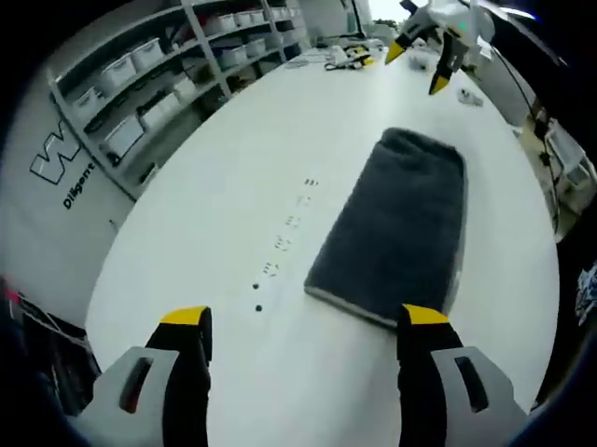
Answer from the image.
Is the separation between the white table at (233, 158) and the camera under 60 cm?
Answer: Yep.
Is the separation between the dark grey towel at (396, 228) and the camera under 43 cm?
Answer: Yep.
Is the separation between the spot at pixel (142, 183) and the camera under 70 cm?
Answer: Nope.
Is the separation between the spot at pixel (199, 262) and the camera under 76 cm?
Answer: Yep.
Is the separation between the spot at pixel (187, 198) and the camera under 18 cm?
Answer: Nope.
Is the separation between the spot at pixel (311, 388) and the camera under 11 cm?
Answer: Nope.
